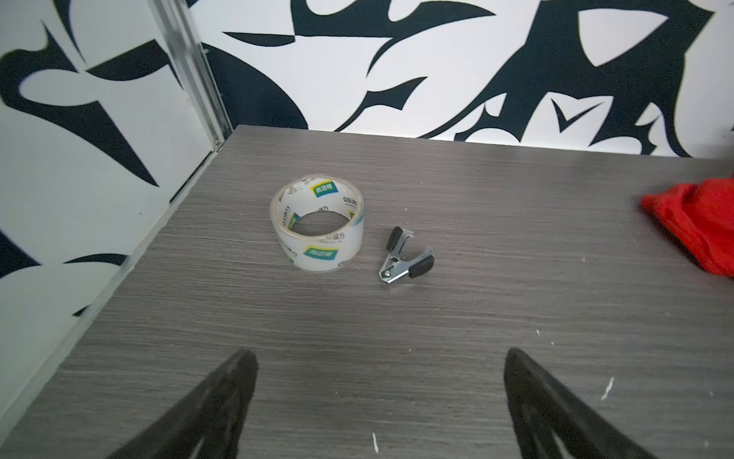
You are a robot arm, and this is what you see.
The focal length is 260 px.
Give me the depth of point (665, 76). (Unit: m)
0.389 m
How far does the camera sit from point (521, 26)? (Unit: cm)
35.6 cm
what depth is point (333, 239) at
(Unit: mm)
228 mm
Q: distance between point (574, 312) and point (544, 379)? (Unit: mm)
218 mm
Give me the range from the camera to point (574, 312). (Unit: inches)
9.6 in
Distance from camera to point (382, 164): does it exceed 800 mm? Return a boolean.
false
